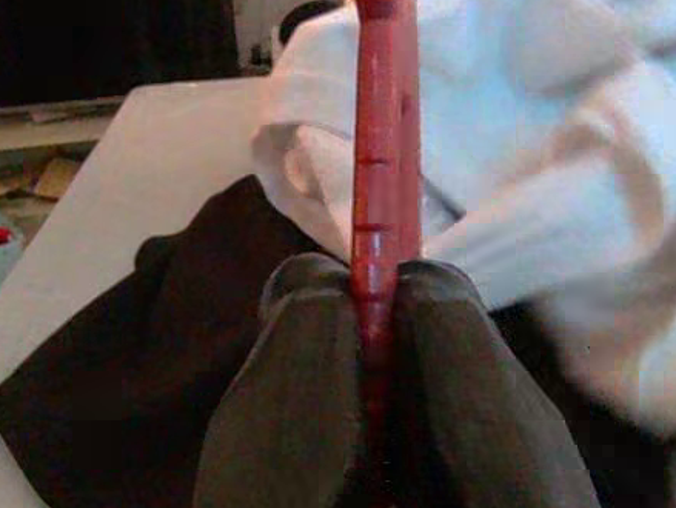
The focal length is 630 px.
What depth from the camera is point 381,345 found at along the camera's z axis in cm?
7.9

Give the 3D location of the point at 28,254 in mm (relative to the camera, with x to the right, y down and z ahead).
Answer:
(-178, 0, 354)

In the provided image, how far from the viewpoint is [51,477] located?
8.31 inches

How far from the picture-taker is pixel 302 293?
0.08 meters

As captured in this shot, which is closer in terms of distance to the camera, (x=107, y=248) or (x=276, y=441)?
(x=276, y=441)

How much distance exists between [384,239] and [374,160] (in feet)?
0.04

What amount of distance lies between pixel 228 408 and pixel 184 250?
0.766 ft

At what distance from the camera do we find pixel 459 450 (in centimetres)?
6.0

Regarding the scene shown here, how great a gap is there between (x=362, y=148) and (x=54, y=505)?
17.8 cm

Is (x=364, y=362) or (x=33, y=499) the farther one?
(x=33, y=499)

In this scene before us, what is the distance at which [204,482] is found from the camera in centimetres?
6.1

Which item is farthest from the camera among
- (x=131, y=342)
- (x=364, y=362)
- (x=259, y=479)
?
(x=131, y=342)

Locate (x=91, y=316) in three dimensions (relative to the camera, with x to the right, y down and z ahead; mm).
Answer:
(-105, 27, 264)

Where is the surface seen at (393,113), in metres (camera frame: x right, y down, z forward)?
(0.008, -0.021, 0.091)

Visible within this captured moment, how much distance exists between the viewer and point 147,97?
2.217 ft

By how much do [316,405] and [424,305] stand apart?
0.02 metres

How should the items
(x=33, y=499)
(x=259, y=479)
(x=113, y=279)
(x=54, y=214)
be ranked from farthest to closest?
(x=54, y=214)
(x=113, y=279)
(x=33, y=499)
(x=259, y=479)

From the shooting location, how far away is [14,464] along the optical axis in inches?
8.61

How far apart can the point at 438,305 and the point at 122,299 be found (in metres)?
0.22

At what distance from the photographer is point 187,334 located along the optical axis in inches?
9.81

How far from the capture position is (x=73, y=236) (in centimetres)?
37.4

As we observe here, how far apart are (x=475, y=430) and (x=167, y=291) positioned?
22.7 cm

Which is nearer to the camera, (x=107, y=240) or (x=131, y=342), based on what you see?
(x=131, y=342)
